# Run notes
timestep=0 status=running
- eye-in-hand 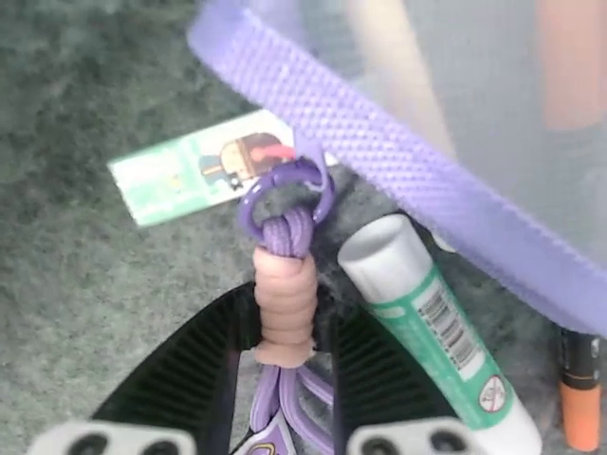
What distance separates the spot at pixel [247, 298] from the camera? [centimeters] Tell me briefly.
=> Looks like 11.0 cm.
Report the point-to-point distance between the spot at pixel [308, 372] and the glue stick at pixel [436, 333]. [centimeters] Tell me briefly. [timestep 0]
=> Estimated: 4.1 cm.
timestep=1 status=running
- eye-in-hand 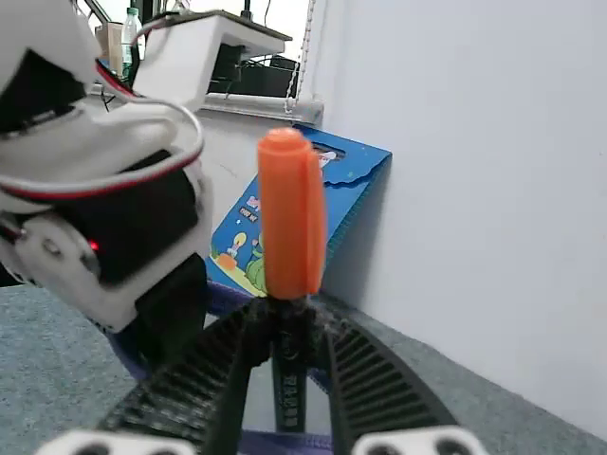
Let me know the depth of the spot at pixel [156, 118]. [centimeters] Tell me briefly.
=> Somewhere near 11.6 cm.
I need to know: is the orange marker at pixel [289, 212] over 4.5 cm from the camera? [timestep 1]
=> Yes
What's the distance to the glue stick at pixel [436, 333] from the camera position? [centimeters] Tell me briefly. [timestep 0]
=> 10.1 cm from the camera.
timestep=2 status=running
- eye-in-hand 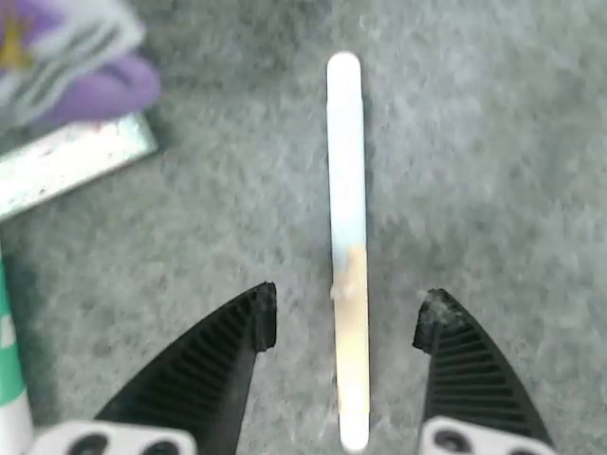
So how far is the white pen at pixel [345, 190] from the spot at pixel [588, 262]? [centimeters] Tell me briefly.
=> Around 10.0 cm, point to point.
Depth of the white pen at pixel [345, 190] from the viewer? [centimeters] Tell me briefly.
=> It's about 14.8 cm away.
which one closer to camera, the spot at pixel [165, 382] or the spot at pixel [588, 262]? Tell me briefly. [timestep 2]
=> The spot at pixel [165, 382] is the nearer one.
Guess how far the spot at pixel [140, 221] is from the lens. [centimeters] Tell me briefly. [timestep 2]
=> The camera is 15.0 cm from the spot at pixel [140, 221].
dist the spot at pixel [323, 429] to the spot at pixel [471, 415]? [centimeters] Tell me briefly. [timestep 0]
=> I'd say 4.5 cm.
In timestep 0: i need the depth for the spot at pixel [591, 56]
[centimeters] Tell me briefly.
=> The spot at pixel [591, 56] sits about 10.0 cm away.
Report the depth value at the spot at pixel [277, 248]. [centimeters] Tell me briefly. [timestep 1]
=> 11.3 cm or so.
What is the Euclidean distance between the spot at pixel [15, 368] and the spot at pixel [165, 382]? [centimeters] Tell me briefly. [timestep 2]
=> I get 9.2 cm.
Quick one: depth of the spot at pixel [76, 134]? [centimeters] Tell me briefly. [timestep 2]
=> Depth: 13.1 cm.
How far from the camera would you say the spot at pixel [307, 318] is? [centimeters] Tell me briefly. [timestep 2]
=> 16.1 cm.
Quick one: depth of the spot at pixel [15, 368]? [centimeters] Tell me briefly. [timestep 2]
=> Roughly 14.5 cm.
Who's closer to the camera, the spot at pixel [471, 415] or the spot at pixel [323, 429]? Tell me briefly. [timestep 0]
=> That's the spot at pixel [471, 415].
